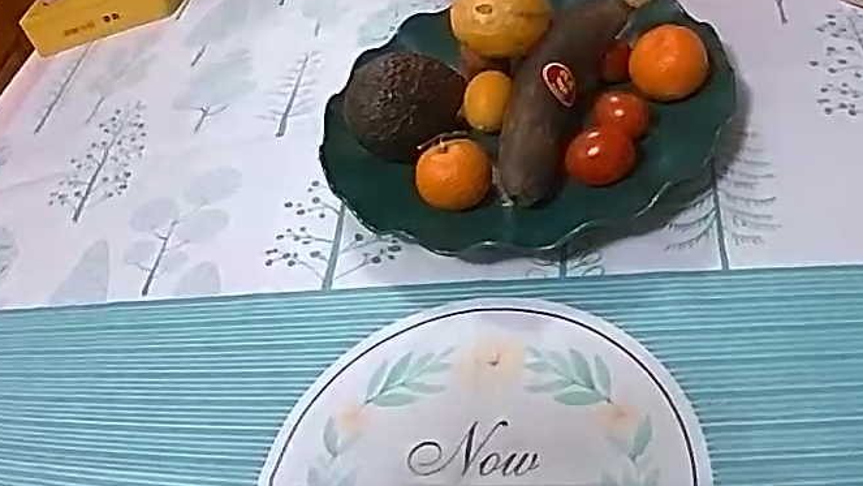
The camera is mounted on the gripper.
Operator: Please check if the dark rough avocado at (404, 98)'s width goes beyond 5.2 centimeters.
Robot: yes
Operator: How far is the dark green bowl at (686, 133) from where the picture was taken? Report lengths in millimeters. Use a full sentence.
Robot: From where the picture was taken, the dark green bowl at (686, 133) is about 416 millimeters away.
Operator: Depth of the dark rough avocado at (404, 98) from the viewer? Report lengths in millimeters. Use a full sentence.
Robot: The dark rough avocado at (404, 98) has a depth from the camera of 418 millimeters.
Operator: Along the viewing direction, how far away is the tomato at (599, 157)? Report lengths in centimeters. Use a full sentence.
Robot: Along the camera's viewing axis, the tomato at (599, 157) is 40.0 centimeters out.
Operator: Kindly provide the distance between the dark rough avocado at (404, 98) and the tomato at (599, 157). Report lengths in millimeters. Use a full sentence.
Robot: The distance from the dark rough avocado at (404, 98) to the tomato at (599, 157) is 112 millimeters.
